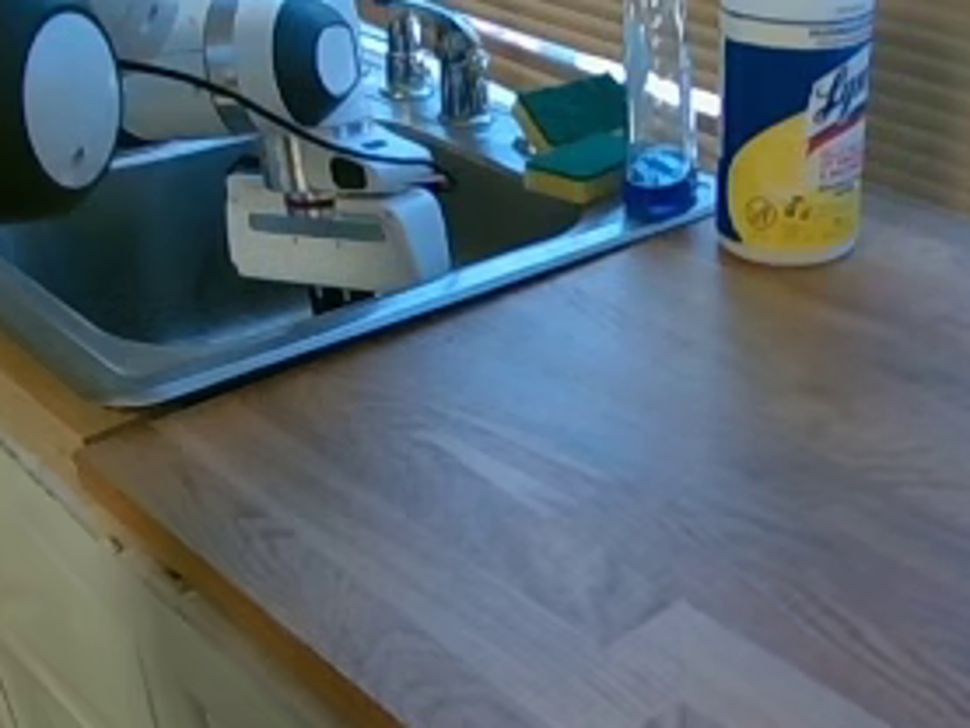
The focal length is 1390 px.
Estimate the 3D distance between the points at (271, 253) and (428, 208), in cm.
15.4
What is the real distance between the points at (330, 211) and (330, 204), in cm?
0.8
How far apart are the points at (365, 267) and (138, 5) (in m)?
0.368
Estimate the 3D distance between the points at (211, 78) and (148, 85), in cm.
4.3
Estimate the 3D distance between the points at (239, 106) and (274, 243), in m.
0.189
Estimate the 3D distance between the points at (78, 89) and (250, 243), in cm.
56.5
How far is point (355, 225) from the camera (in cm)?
102.6
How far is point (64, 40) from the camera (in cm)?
53.0
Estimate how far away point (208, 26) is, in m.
0.883
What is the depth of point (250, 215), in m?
1.080
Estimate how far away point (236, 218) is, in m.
1.087
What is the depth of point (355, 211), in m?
1.012
